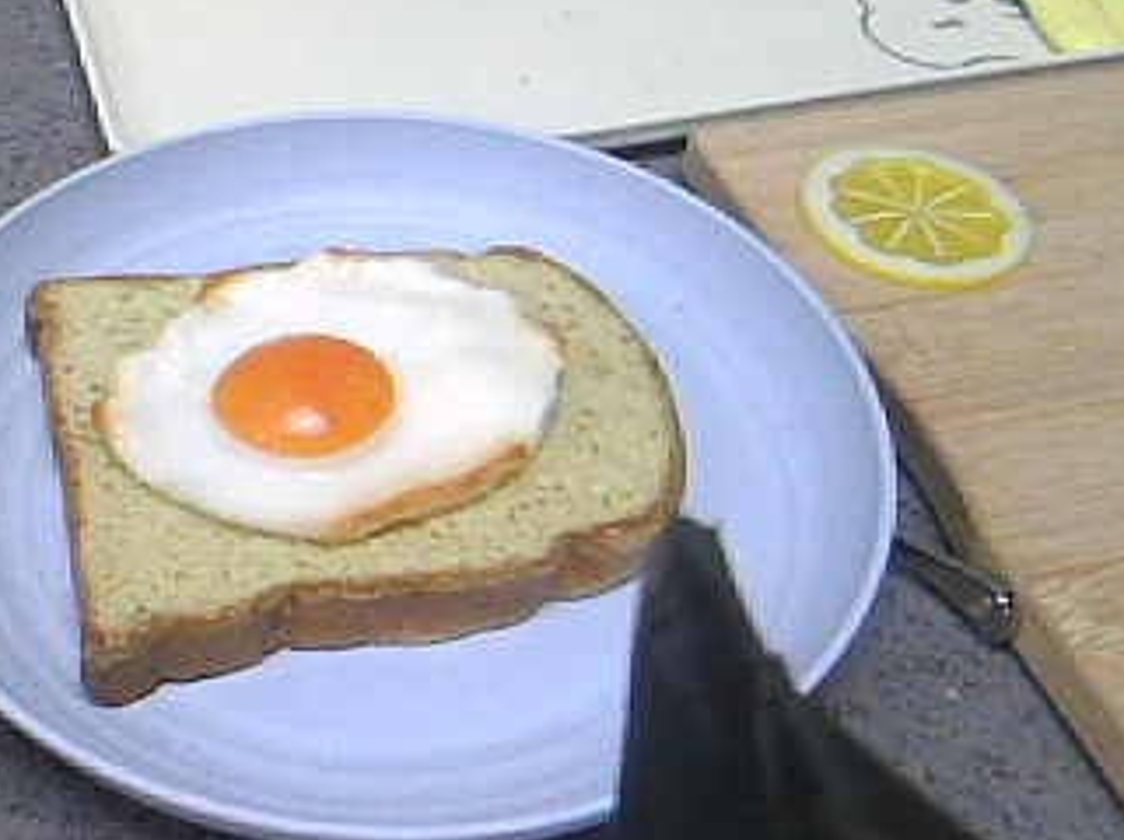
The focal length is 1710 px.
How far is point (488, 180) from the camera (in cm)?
46.2
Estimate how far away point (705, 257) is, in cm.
43.5
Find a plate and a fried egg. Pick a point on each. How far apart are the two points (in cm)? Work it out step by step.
Plate: pixel (477, 743), depth ~ 35.1 cm
Fried egg: pixel (344, 393), depth ~ 37.9 cm
Offset in the image plane ~ 7.6 cm
Depth offset = 37.9 - 35.1 = 2.8 cm
Straight-line distance = sqrt(offset in the image plane**2 + depth offset**2) = sqrt(7.6**2 + 2.8**2) = 8.1 cm
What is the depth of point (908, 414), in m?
0.407
